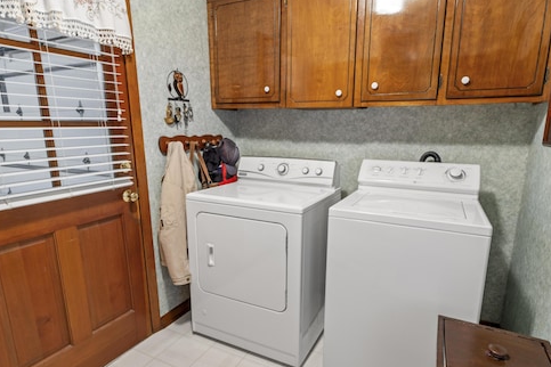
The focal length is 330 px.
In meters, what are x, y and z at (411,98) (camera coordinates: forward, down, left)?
(1.82, -0.47, -0.75)

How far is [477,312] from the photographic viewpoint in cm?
132

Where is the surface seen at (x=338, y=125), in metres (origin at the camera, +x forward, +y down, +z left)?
(2.34, -0.41, -0.45)

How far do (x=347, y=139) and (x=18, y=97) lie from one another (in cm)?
184

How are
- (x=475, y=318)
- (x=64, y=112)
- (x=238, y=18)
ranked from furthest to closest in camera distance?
1. (x=238, y=18)
2. (x=64, y=112)
3. (x=475, y=318)

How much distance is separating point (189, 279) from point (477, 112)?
206 centimetres

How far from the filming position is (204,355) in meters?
1.98

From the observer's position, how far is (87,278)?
1.73m

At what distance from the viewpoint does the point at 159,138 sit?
2059 mm

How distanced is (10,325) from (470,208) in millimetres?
2248

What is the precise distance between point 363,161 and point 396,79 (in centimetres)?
55

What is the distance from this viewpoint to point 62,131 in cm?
159

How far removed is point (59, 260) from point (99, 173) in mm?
468

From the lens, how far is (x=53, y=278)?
1.58 m

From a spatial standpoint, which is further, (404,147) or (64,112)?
(404,147)

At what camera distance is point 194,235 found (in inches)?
79.3

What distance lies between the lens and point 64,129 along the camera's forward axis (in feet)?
5.17

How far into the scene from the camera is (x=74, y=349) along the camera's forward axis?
5.56ft

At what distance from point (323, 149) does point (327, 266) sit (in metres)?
1.05

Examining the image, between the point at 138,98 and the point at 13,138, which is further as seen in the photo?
the point at 138,98

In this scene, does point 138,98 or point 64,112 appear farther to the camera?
point 138,98

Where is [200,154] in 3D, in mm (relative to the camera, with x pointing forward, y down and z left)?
(2336, -201, 532)

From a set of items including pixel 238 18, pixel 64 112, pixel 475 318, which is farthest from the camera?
pixel 238 18
